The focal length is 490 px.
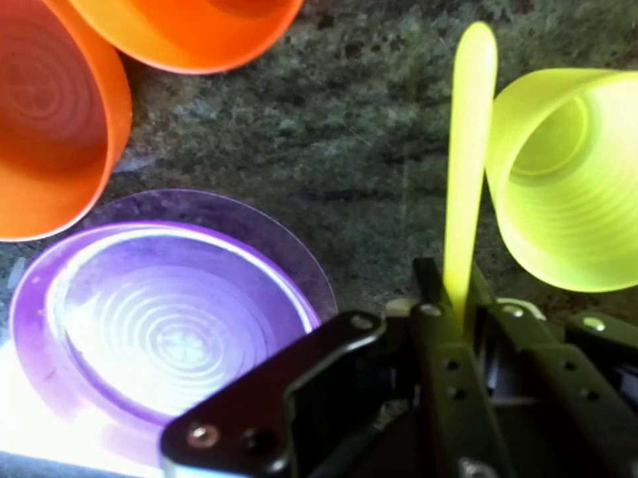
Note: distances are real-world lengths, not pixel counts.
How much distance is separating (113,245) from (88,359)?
95 millimetres

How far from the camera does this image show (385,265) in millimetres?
271

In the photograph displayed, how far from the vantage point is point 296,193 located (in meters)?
0.257

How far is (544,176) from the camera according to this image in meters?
0.237

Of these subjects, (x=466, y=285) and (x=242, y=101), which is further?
(x=242, y=101)

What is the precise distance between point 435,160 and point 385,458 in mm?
183

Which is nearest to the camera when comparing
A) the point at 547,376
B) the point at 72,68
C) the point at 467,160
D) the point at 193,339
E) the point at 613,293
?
the point at 547,376

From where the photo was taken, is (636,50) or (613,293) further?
(613,293)

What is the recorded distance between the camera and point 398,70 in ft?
0.735

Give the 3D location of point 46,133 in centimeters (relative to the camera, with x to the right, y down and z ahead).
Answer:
(-13.4, -5.2, 25.2)

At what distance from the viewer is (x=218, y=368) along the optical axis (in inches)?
12.28

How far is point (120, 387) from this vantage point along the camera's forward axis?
0.335 meters

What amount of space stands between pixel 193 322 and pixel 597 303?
9.29 inches

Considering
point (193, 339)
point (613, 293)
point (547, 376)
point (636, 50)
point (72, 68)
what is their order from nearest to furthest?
1. point (547, 376)
2. point (636, 50)
3. point (72, 68)
4. point (613, 293)
5. point (193, 339)

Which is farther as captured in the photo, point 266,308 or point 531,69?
point 266,308

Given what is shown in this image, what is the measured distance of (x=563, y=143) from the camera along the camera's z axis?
0.230 meters

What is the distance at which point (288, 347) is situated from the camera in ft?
0.365

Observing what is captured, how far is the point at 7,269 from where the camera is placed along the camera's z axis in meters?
0.300

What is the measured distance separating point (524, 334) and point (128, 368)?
0.280 meters

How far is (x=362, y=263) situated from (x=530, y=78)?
12.6 centimetres

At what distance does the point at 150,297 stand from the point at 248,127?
4.76 inches

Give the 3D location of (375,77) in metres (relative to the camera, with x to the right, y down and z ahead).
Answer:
(0.026, -0.076, 0.227)

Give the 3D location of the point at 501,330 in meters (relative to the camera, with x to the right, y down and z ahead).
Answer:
(0.044, 0.022, 0.115)
